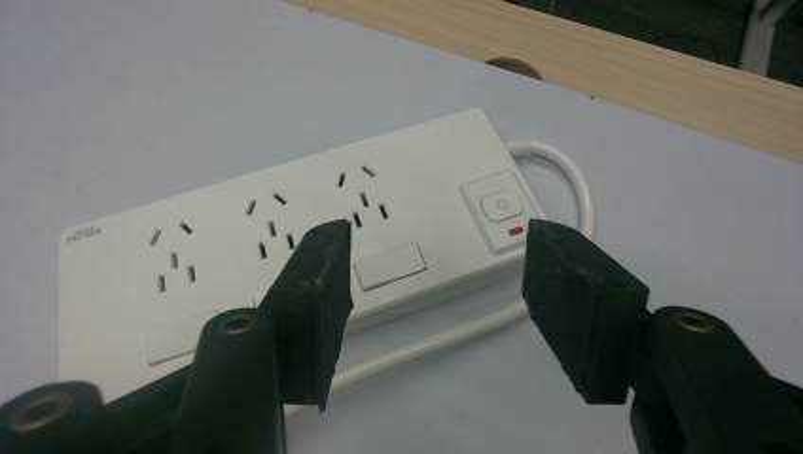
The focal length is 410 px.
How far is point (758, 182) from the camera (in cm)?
22.9
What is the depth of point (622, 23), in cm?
121.5
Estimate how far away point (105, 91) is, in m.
0.263
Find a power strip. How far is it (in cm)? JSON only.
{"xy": [171, 261], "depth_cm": 18.2}
